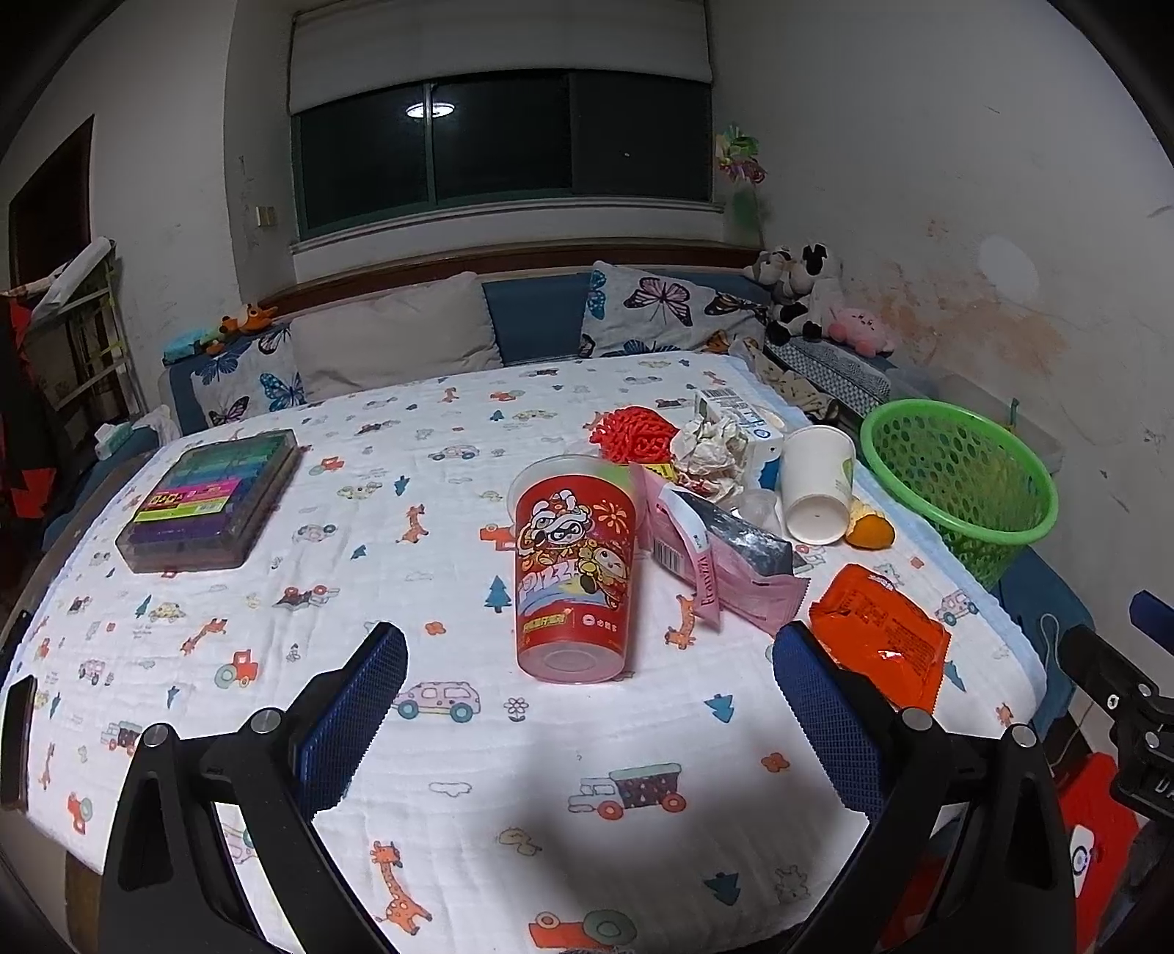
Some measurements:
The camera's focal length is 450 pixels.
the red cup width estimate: 63 mm.
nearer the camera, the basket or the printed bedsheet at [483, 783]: The printed bedsheet.
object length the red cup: 133 mm.
